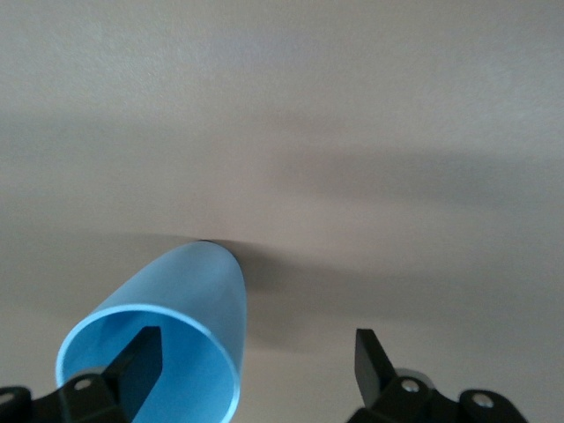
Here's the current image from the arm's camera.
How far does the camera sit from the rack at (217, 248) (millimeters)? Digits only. rack not found
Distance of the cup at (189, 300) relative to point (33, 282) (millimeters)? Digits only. 178
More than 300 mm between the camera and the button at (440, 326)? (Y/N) not in the image
